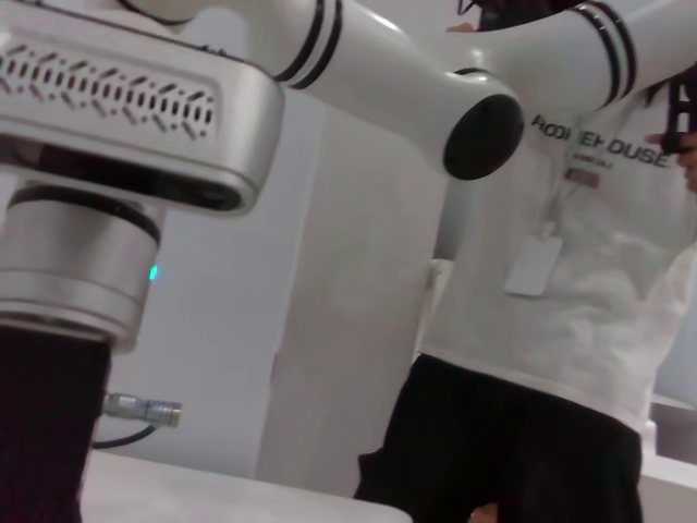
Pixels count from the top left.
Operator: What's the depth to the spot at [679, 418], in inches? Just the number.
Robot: 77.1
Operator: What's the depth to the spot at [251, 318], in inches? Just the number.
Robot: 33.4
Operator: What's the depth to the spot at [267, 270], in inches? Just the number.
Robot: 33.4
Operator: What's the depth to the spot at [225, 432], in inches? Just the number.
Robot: 33.5
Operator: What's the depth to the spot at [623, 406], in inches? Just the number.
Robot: 33.4
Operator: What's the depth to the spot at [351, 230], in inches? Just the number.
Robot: 71.0
